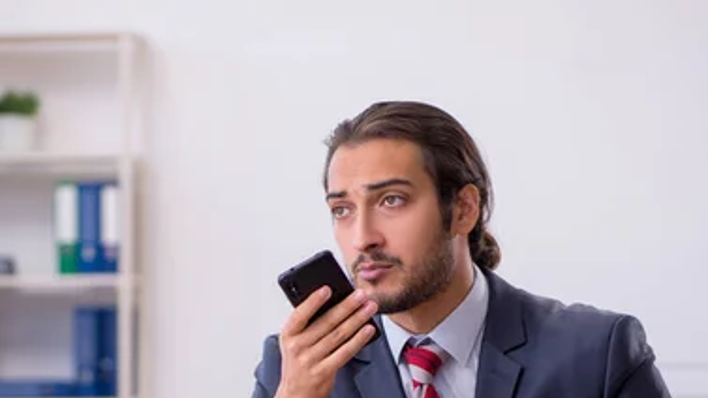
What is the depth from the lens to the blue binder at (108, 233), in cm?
558.6
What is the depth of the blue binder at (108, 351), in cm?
568.0
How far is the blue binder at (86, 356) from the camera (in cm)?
563.7
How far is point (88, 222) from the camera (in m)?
5.61
